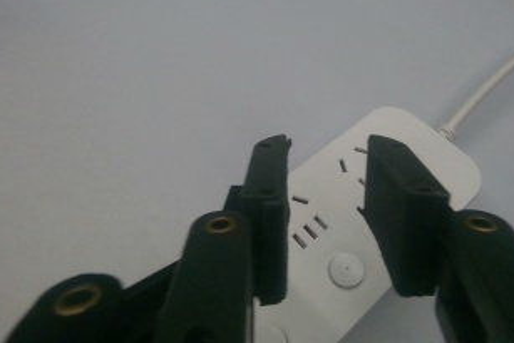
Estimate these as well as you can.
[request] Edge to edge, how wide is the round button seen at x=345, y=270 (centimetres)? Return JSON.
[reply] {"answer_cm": 1.4}
